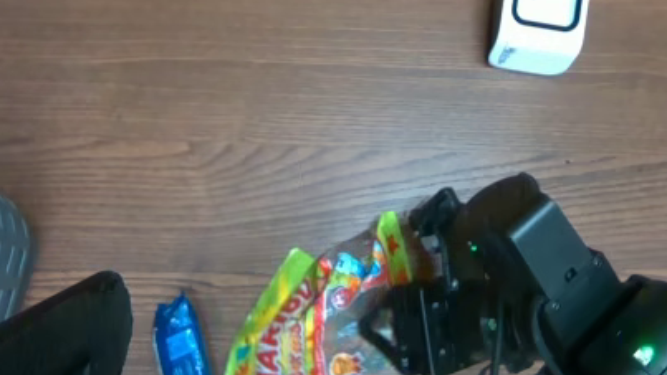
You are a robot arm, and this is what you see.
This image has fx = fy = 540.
Prompt: teleop check: sideways distance from claw to the snack pouch seen at [298, 349]? No need to be exact.
Response: Left by 90 mm

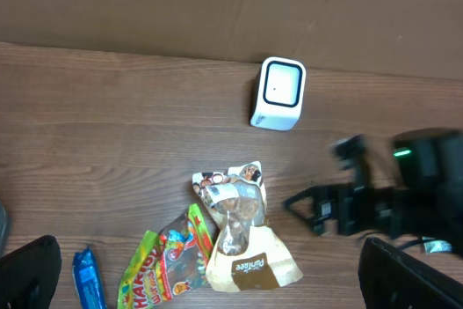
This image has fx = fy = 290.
Prompt: teleop check: sideways distance from claw to the snack pouch seen at [165, 272]? No need to be exact.
Response: Left by 65 mm

